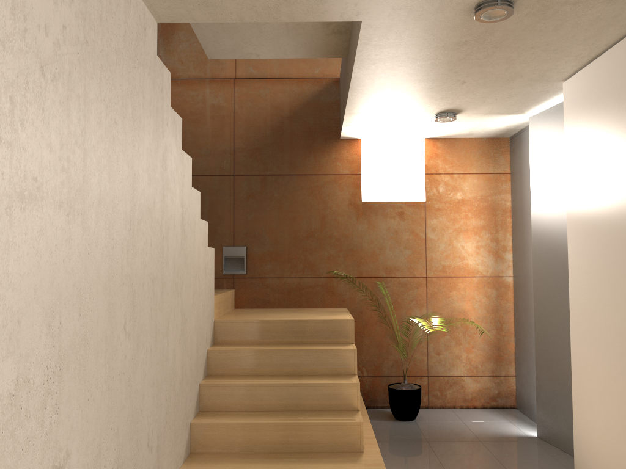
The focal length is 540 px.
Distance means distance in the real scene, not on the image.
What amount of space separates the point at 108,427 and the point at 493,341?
12.8 ft

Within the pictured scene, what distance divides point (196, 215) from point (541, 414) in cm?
297

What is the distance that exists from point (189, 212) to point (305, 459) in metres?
1.62

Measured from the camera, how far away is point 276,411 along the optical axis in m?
3.53

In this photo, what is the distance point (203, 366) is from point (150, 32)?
216 centimetres

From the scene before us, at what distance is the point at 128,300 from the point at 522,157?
3.79m

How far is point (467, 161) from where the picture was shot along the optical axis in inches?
202

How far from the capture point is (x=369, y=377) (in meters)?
5.02

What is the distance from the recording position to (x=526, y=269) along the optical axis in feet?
15.5

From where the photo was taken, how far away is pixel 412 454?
3.81m

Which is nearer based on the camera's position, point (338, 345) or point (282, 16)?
point (282, 16)

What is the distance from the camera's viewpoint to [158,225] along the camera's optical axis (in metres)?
2.65

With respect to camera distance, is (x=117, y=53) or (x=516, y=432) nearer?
(x=117, y=53)

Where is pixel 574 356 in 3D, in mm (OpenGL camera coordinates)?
(1636, -763, -3394)

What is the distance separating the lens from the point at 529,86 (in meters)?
3.64

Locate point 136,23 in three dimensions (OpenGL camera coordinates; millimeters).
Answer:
(-763, 913, -2344)

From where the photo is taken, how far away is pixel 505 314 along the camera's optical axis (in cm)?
504

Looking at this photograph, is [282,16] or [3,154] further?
[282,16]

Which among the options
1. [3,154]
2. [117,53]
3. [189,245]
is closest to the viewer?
[3,154]

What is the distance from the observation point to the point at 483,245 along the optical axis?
5075mm

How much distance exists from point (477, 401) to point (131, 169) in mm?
3992

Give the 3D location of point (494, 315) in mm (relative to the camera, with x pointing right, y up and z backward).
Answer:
(1686, -754, -5043)

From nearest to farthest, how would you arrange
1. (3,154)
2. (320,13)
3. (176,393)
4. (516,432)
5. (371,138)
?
1. (3,154)
2. (320,13)
3. (176,393)
4. (516,432)
5. (371,138)
